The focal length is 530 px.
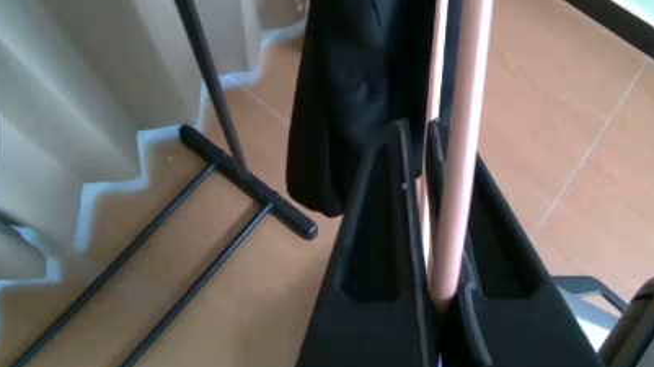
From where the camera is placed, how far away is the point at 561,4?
58.66 inches

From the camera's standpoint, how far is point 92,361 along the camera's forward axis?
1139mm

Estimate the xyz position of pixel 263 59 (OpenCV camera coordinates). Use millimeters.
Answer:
(-164, -324, 1401)

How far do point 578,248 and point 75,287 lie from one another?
1.132 meters

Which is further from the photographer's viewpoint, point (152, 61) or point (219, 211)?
point (219, 211)

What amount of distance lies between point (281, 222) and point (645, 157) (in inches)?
37.28

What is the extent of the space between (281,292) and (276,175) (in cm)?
27.4

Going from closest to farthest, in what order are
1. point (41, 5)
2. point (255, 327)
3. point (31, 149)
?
point (41, 5) < point (31, 149) < point (255, 327)

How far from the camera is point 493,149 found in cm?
132.1

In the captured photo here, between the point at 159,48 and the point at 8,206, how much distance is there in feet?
1.200

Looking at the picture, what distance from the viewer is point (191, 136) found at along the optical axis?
50.76 inches

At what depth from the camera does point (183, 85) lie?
116.6 cm

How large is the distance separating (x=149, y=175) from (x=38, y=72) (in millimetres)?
493

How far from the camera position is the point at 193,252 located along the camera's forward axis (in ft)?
4.003

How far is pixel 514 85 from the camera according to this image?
1.388 metres

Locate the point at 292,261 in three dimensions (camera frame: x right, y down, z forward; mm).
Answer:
(-75, 173, 1214)

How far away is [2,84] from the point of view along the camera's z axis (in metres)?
0.824

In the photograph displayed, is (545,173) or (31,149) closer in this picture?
(31,149)

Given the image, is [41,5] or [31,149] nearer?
[41,5]

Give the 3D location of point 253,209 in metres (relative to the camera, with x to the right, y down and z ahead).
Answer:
(-0.167, 0.058, 1.256)

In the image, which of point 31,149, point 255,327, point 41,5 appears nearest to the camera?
point 41,5

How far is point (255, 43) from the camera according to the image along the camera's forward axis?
1.320 m

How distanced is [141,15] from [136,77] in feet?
0.631
